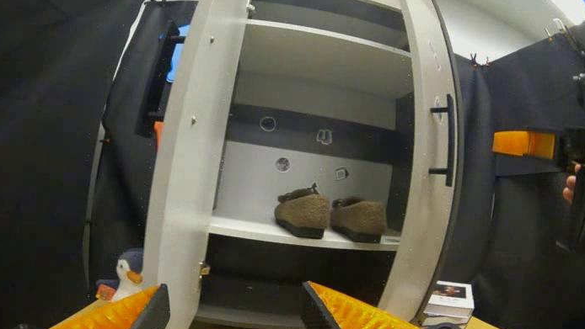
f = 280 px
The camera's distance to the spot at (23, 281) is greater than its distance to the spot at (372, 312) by 324 mm.
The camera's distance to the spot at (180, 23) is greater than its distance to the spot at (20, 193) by 488 mm.
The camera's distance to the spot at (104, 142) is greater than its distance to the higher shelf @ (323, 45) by 301 mm.
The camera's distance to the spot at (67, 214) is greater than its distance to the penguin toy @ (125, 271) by 191 mm.
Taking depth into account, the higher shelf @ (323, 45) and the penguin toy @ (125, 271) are 707 mm apart.
